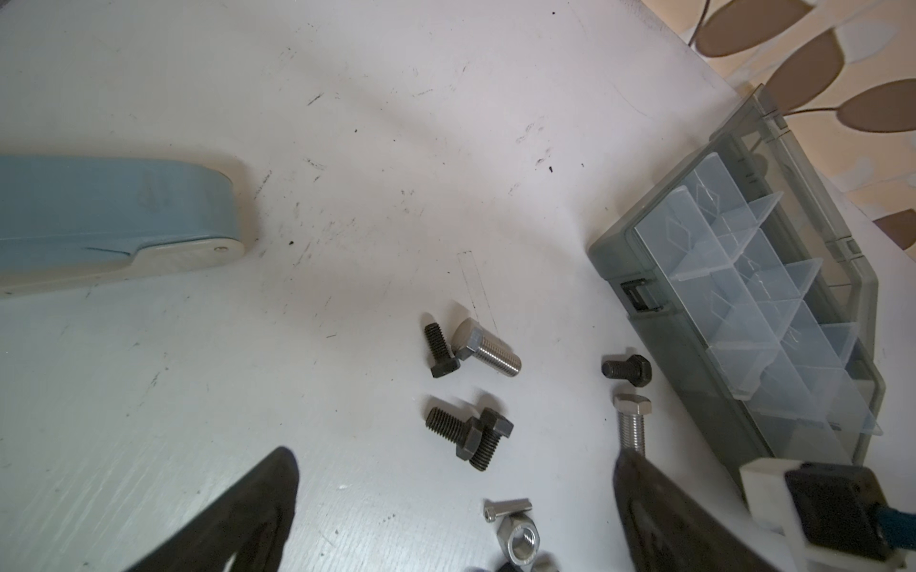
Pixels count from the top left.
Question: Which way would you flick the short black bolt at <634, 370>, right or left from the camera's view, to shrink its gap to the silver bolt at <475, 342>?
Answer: Left.

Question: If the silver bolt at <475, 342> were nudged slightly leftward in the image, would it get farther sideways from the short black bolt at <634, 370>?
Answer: Yes.

